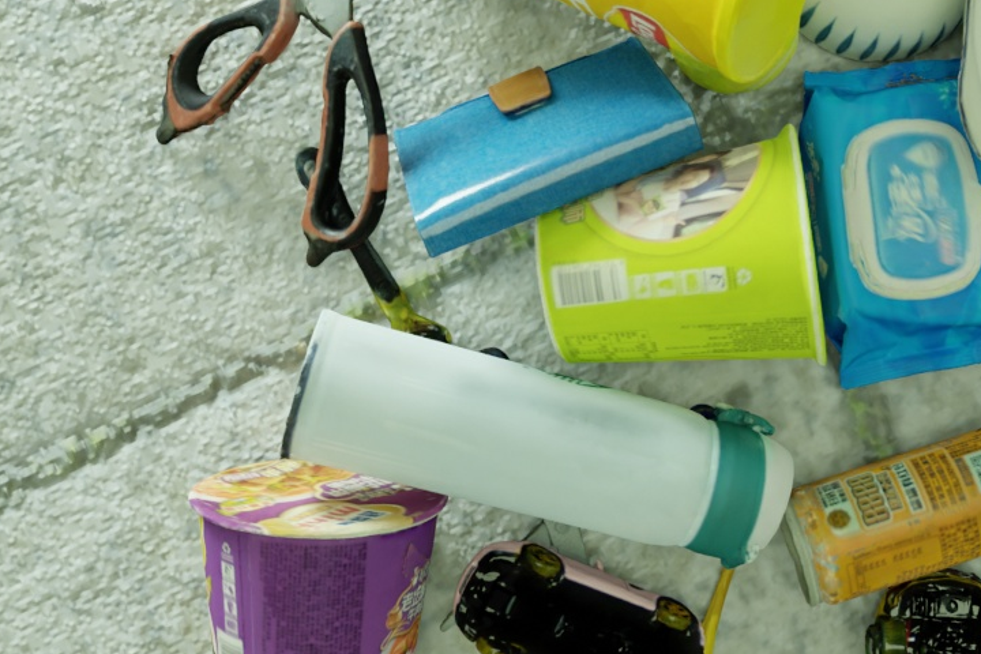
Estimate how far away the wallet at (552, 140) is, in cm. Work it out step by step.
Edge pixels: (407, 197), (677, 90)
Actual size parallel to the image plane ≈ 13.4 cm
Size in the image = √((677 − 407)² + (197 − 90)²) = 290 px
Focal length ≈ 1250 px
Distance = focal length × actual size / size in the image = 1250 × 13.4 / 290 = 57.8 cm
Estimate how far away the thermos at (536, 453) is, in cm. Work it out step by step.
Edge pixels: (299, 379), (785, 512)
Actual size parallel to the image plane ≈ 22.7 cm
Size in the image = √((785 − 299)² + (512 − 379)²) = 504 px
Distance = focal length × actual size / size in the image = 1250 × 22.7 / 504 = 56.3 cm
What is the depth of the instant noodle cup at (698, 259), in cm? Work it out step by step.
Edge pixels: (535, 244), (814, 244)
Actual size parallel to the image plane ≈ 12.9 cm
Size in the image = 814 − 535 = 279 px
Distance = focal length × actual size / size in the image = 1250 × 12.9 / 279 = 57.8 cm
